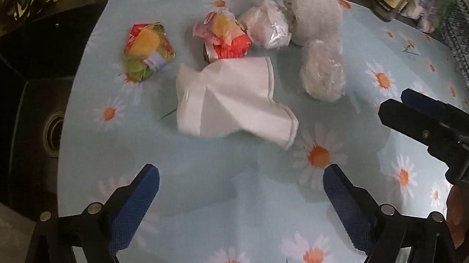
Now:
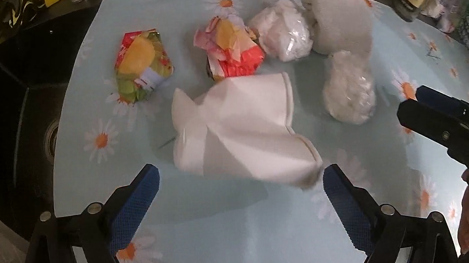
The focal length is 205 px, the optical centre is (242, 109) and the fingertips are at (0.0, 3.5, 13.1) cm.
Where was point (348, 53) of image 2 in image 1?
[321, 42]
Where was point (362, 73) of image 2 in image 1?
[333, 58]
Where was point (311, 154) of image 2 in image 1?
[288, 114]
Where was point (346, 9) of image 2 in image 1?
[320, 7]
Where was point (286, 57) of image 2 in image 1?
[269, 45]
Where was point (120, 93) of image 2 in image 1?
[128, 73]
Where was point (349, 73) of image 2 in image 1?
[322, 57]
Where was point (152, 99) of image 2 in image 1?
[155, 79]
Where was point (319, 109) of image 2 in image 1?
[297, 89]
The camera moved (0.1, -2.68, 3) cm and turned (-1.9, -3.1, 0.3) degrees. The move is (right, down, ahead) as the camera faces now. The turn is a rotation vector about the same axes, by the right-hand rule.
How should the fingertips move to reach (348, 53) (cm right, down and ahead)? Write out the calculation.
In image 1: (321, 42)
Lens distortion: large, but it has little effect on this depth
With the camera's turn undone = (321, 42) rotated by (1.9, 3.1, -0.3) degrees = (335, 32)
Shift in y = 32 - 53 = -21 px
Pixels from centre = 32 - 109 = -77 px
Depth = (focal length * move down - pixels from centre * move ahead) / shift = (205 * (-2.68) - (-77) * 3) / (-21) = (-549.4 - (-231)) / (-21) = -318.4 / (-21) = 15.2 cm
Right of the camera: about 8.9 cm
Down from the camera: about -4.7 cm
From the fingertips = (right, down, depth) - fingertips = (8.9, -4.7, 15.2) - (0.0, 3.5, 13.1) = (8.9, -8.2, 2.1) cm
Between the fingers? no
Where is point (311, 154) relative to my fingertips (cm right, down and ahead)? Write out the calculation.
In image 1: (288, 114)
Lens distortion: small
With the camera's turn undone = (288, 114) rotated by (1.9, 3.1, -0.3) degrees = (300, 107)
Shift in y = 107 - 154 = -47 px
Pixels from centre = 107 - 109 = -2 px
Depth = (focal length * move down - pixels from centre * move ahead) / shift = (205 * (-2.68) - (-2) * 3) / (-47) = (-549.4 - (-6)) / (-47) = -543.4 / (-47) = 11.6 cm
Right of the camera: about 4.1 cm
Down from the camera: about 2.7 cm
From the fingertips = (right, down, depth) - fingertips = (4.1, 2.7, 11.6) - (0.0, 3.5, 13.1) = (4.1, -0.8, -1.5) cm
Between the fingers? maybe
